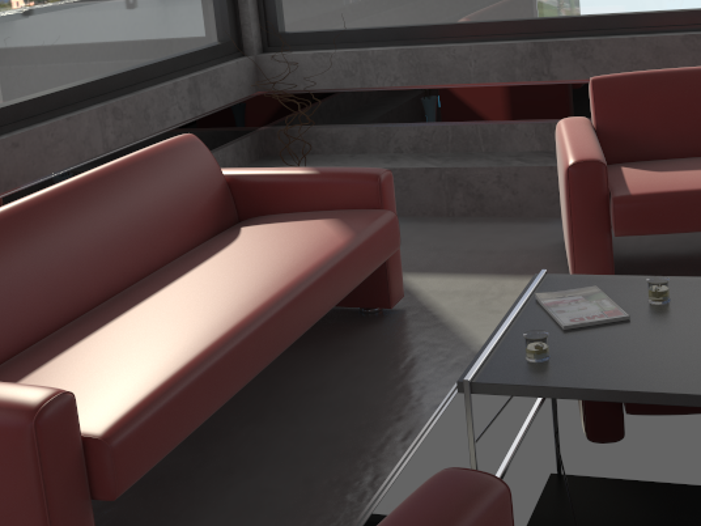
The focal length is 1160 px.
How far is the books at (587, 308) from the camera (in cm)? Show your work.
Opposite edges: (535, 294), (628, 319)
Physical size ≈ 32.8 cm
Size in pixels = √((628 − 535)² + (319 − 294)²) = 96 px
Distance from the camera = focal length × physical size / size in pixels = 1160 × 32.8 / 96 = 396.3 cm
